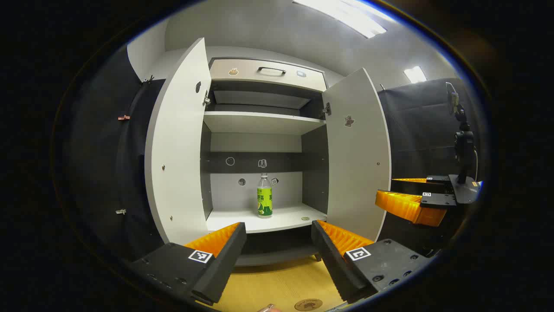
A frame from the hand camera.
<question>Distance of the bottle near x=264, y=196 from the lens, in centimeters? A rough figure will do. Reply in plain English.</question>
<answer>In camera coordinates, the bottle near x=264, y=196 has a depth of 55 cm.</answer>
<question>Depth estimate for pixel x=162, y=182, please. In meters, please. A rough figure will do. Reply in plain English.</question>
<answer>The camera sees pixel x=162, y=182 at a depth of 0.16 m.</answer>
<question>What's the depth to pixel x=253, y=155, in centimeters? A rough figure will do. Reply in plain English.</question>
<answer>From the lens, pixel x=253, y=155 is about 72 cm away.</answer>
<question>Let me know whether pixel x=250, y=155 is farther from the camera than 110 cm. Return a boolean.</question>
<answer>false</answer>
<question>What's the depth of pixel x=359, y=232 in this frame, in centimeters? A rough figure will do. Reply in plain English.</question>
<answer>The range from the camera to pixel x=359, y=232 is 33 cm.</answer>
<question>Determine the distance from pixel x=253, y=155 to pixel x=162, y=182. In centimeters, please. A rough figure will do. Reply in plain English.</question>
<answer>Taking depth into account, pixel x=253, y=155 and pixel x=162, y=182 are 56 cm apart.</answer>
